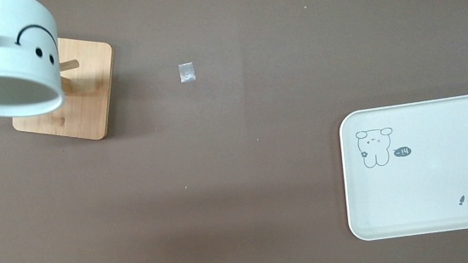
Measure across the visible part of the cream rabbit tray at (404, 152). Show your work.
Physical size ≈ 21.7 cm
Edge pixels: (402, 105), (416, 233)
Size in the image = sqrt((416 - 402)^2 + (233 - 105)^2) = 129 px
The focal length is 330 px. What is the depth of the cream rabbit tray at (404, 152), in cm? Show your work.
Distance = focal length * physical size / size in the image = 330 * 21.7 / 129 = 55.5 cm
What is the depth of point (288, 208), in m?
0.556
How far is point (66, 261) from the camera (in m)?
0.580
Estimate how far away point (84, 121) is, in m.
0.545
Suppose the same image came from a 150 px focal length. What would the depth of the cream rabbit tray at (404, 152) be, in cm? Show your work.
Distance = focal length * physical size / size in the image = 150 * 21.7 / 129 = 25.2 cm
